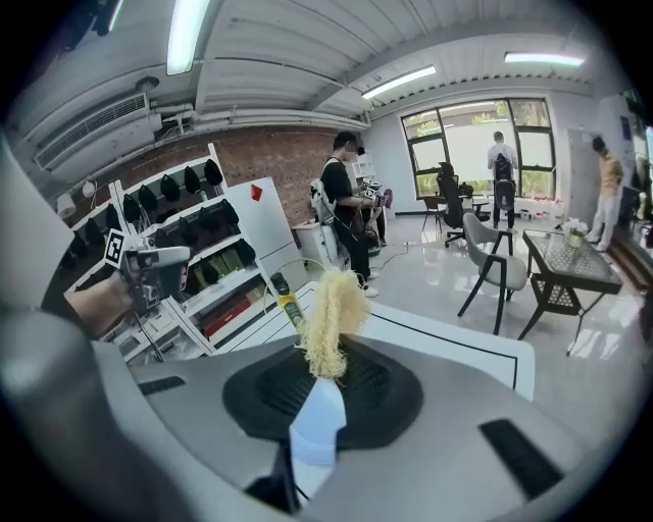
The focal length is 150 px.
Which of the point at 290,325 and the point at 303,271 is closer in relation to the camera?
the point at 290,325

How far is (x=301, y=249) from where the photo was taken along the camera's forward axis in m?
2.631

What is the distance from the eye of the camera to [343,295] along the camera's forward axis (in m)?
0.107

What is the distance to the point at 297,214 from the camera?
105.16 inches

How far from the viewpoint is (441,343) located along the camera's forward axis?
0.946 feet

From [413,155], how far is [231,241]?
4.303 meters

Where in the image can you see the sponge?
(329,317)

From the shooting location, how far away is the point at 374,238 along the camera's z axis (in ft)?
7.780

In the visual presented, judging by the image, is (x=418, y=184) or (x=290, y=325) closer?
(x=290, y=325)

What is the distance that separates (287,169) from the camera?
238.4cm

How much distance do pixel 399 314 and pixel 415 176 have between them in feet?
13.906

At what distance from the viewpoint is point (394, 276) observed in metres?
1.799

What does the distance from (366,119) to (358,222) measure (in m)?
3.613

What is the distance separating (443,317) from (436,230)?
2.048 metres

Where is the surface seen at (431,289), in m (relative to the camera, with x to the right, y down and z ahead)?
(1.103, 0.315, 1.420)

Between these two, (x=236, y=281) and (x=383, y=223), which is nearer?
(x=236, y=281)

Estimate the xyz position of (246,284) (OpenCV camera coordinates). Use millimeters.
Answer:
(-1135, 373, 2059)

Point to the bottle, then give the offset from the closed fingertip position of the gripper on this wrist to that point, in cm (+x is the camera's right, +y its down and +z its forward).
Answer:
(287, 299), offset (-9.9, 5.8, 30.5)

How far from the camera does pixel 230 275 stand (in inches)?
64.68

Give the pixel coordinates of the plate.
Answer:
(314, 433)
